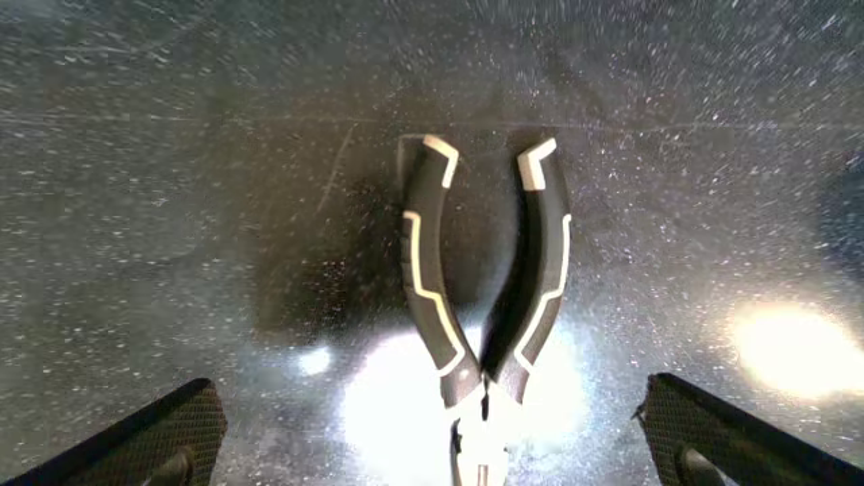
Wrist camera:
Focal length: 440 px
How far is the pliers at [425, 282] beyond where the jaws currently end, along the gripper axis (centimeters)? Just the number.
5.4
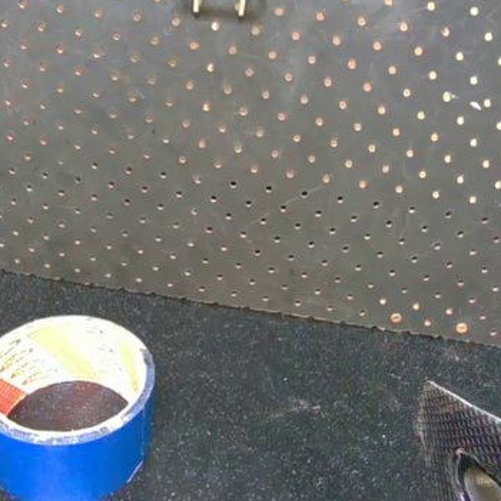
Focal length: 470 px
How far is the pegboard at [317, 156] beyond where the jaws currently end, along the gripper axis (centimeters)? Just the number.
24.2
